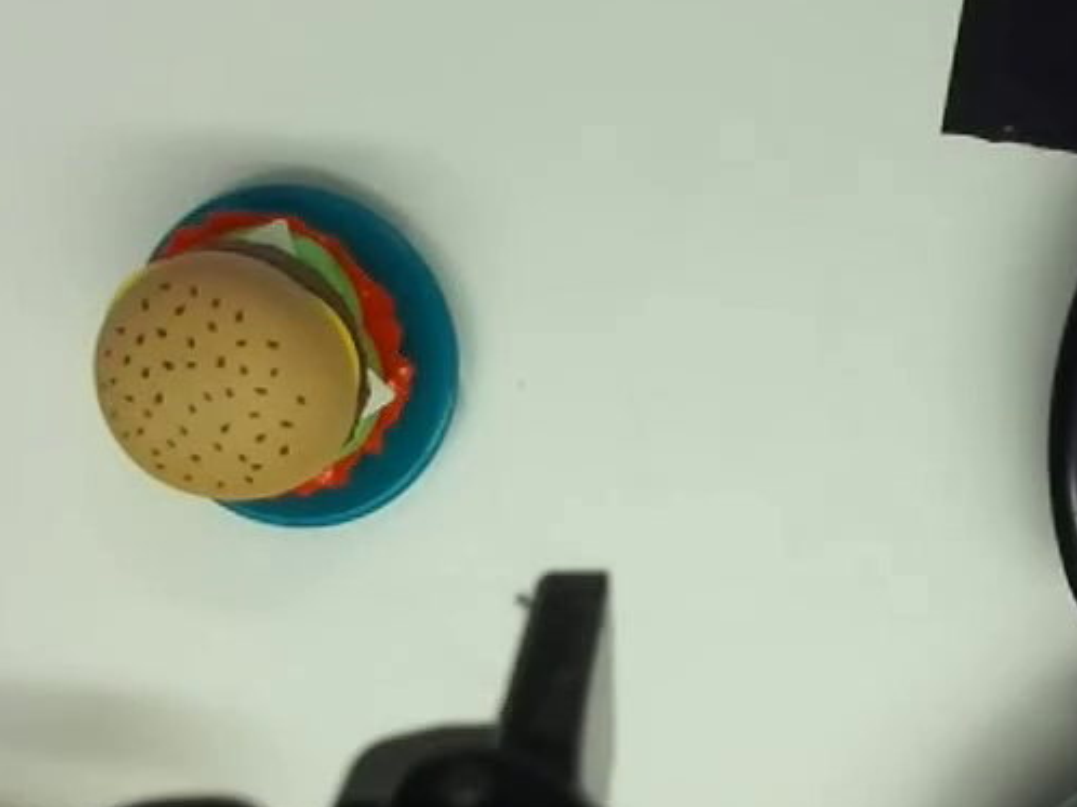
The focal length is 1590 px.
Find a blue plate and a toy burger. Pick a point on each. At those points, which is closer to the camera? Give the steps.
Blue plate: pixel (331, 210), depth: about 45.1 cm
Toy burger: pixel (273, 340), depth: about 39.7 cm
Comparison: 39.7 < 45.1
Closer: toy burger
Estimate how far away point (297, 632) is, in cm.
48.3
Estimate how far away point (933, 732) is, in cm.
46.8
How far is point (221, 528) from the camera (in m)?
0.479
